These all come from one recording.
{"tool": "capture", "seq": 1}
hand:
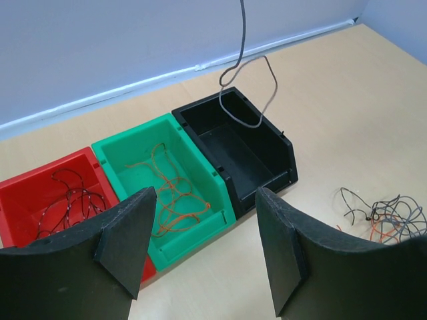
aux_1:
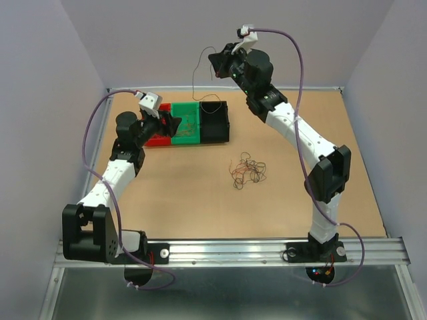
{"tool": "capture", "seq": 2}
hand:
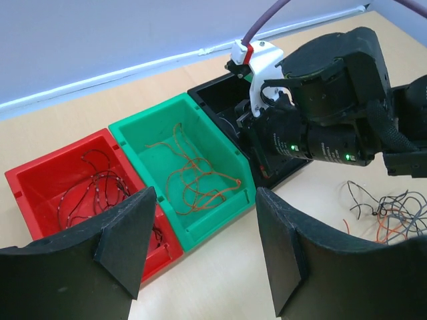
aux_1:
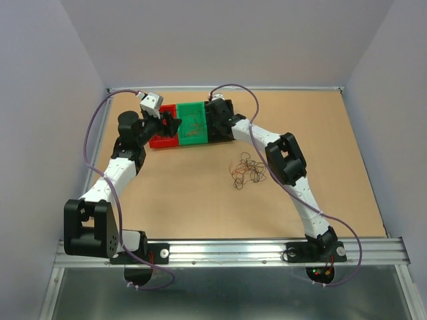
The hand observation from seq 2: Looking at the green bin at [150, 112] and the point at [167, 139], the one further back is the point at [167, 139].
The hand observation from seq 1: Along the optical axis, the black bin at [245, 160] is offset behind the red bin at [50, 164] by 5 inches.
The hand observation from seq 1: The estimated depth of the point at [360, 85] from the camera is 23 inches.
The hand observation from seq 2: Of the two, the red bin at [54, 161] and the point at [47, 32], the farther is the point at [47, 32].
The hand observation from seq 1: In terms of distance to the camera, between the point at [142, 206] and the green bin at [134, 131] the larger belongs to the green bin at [134, 131].
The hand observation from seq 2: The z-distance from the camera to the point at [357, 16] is 27 inches.
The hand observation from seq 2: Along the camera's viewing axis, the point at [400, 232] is 15 inches out.
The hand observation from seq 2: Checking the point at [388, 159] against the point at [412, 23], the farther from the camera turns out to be the point at [412, 23].
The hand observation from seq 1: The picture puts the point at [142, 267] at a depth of 5 inches.
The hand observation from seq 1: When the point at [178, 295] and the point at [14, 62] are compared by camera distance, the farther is the point at [14, 62].
